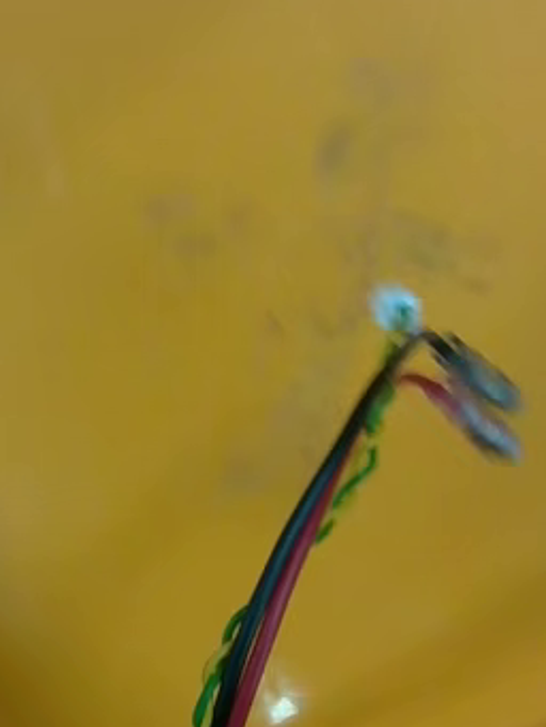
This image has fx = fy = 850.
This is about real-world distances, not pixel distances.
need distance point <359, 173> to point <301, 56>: 2.6 centimetres.
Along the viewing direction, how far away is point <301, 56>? 17.7 centimetres.
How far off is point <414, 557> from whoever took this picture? 20.6 centimetres.
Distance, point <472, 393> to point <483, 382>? 0.3 centimetres.
